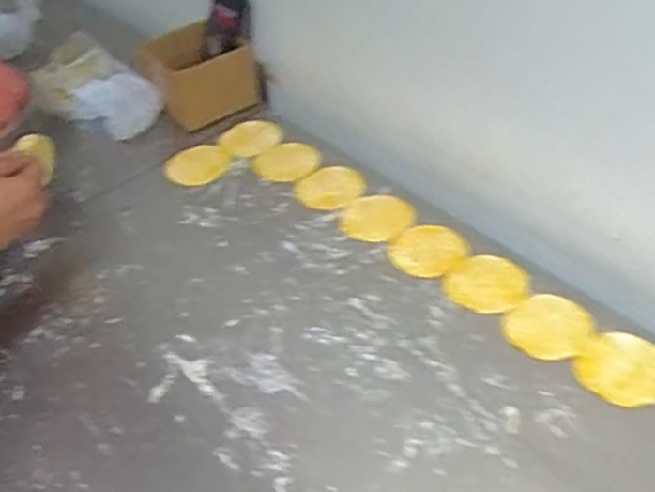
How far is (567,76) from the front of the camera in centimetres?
73.1

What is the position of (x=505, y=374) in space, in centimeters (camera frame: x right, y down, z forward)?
(17.8, 12.8, 65.7)

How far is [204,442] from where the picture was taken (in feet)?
2.052

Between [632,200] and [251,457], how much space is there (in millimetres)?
490

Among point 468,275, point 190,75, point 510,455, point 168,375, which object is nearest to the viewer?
point 510,455

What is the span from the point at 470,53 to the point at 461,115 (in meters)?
0.076

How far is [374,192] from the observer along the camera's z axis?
2.791 ft

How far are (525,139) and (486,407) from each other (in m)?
0.334

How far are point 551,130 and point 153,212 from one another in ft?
1.675

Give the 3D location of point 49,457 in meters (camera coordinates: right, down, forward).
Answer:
(-0.265, 0.201, 0.624)

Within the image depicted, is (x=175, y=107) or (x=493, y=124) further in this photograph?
(x=175, y=107)

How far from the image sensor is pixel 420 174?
842 mm

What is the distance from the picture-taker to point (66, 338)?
0.723 metres

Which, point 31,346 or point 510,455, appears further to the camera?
point 31,346

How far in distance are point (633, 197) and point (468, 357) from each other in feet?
0.856

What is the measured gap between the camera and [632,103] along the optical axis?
0.698 metres

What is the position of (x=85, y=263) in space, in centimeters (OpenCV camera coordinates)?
(-29.3, 2.1, 79.4)

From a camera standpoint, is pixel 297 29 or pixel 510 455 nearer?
pixel 510 455

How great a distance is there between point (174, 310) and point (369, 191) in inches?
11.47

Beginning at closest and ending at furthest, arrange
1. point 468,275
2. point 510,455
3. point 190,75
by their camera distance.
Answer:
point 510,455, point 468,275, point 190,75

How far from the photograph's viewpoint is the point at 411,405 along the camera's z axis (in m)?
0.632

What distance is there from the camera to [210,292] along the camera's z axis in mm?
752

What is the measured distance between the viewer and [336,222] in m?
0.821
